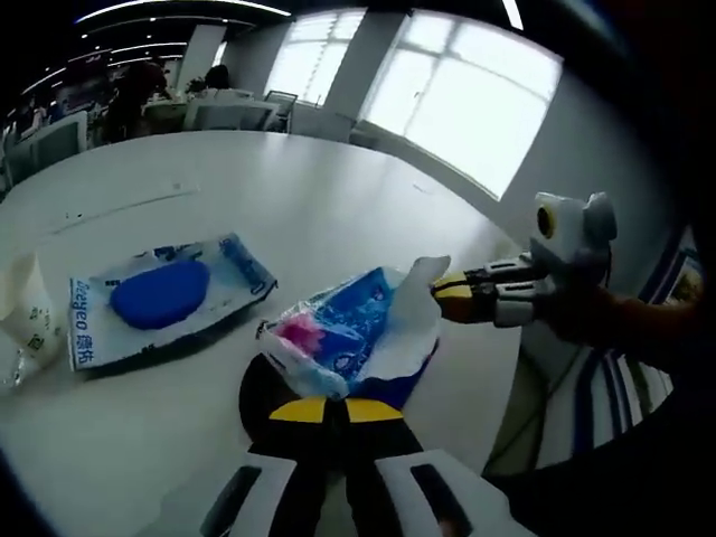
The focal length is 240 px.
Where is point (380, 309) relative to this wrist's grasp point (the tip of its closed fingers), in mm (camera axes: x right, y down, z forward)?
(25, -34, 28)

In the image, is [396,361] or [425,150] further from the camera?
[425,150]

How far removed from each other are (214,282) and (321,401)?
0.179 meters

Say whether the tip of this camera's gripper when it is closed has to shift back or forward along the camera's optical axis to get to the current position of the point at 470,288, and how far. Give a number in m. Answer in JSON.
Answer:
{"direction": "forward", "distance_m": 0.052}

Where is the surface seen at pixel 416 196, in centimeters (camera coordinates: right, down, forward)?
(24.4, -30.3, 75.1)

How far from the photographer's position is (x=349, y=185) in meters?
0.580

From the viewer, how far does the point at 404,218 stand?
1.768ft

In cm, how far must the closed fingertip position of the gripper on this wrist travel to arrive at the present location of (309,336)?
2.9

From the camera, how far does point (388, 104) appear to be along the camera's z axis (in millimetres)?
2134

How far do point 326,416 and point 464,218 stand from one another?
36.43 inches

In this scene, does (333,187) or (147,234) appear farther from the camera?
(333,187)

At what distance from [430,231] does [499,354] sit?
34.2 centimetres

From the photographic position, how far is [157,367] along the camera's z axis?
0.471 feet

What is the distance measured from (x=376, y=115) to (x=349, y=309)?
2984mm

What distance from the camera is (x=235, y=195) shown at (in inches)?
14.35

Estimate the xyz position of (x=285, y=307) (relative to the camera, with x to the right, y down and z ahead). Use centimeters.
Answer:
(-6.2, 2.3, 24.0)

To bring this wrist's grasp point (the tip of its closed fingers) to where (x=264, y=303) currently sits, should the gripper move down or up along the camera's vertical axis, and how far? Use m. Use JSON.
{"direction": "up", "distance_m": 0.031}

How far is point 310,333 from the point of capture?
0.132 m

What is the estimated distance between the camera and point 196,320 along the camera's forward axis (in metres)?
0.177

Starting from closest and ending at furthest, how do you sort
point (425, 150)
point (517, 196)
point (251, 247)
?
point (251, 247), point (517, 196), point (425, 150)

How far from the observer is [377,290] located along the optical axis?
0.560 feet

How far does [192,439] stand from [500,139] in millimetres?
2439

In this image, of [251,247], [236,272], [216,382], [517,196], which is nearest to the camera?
[216,382]

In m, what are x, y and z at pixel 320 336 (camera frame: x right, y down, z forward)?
(-0.014, 0.029, 0.131)

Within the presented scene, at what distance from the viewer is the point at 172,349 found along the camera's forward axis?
161mm

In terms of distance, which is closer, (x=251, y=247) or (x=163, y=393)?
(x=163, y=393)

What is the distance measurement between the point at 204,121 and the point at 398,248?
37.17 inches
